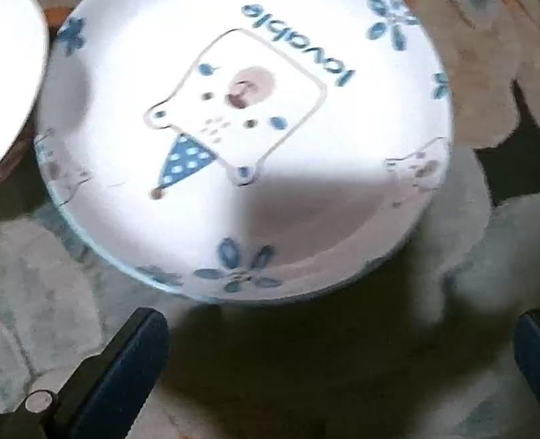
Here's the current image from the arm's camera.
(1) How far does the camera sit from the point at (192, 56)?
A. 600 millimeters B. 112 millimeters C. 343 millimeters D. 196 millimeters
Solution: D. 196 millimeters
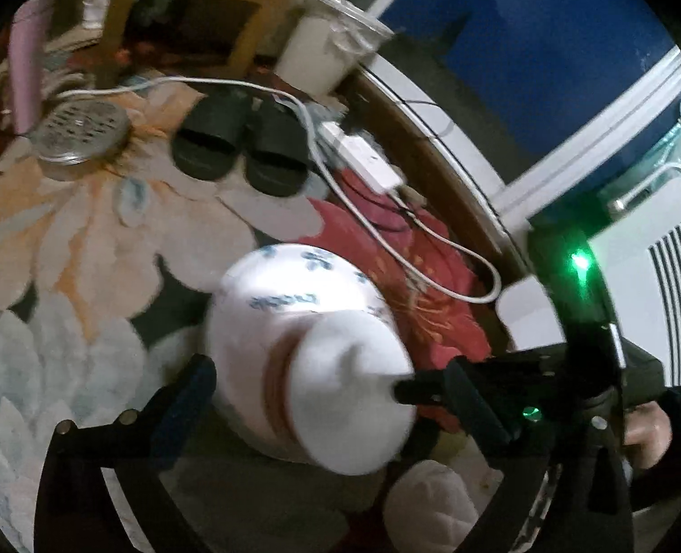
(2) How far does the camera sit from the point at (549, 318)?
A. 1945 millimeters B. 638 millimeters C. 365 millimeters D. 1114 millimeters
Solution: C. 365 millimeters
